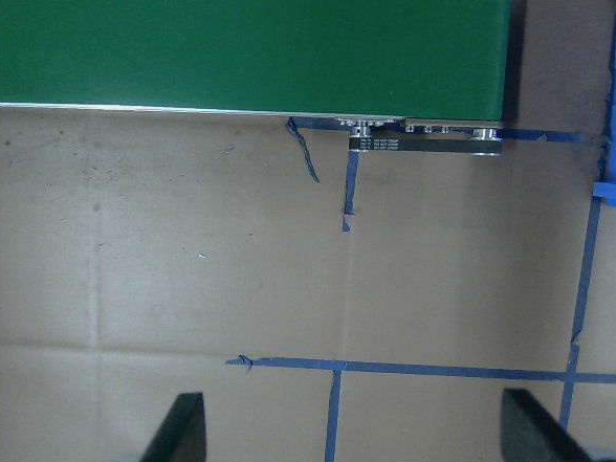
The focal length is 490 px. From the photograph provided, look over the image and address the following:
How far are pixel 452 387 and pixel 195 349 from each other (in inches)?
10.39

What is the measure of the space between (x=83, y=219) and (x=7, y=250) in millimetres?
83

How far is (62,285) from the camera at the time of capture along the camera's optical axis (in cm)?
48.7

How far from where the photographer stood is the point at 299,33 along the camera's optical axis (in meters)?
0.38

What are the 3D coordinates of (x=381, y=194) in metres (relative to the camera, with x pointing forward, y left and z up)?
(0.468, -0.071, 0.035)

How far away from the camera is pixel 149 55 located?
0.39 metres

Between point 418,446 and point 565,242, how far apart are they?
256 millimetres

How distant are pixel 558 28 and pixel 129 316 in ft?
1.62

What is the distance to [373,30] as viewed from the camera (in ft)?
1.25

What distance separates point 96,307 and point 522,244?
0.42 m

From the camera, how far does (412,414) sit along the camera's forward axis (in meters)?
0.50

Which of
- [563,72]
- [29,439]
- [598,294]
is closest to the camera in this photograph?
[563,72]

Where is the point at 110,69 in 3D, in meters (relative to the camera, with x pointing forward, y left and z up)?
(0.387, 0.157, 0.128)

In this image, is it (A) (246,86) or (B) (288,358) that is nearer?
(A) (246,86)

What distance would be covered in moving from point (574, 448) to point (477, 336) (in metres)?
0.40

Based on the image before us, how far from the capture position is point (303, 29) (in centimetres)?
38.2

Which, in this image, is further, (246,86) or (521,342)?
(521,342)

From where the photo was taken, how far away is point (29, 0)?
0.38 meters

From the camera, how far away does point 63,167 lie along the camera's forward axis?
0.47 metres

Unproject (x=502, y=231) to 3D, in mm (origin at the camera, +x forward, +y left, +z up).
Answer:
(472, -189, 0)

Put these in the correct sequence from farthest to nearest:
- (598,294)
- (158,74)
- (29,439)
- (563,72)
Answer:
(29,439), (598,294), (563,72), (158,74)

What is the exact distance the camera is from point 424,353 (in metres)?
0.49

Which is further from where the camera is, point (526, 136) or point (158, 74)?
point (526, 136)
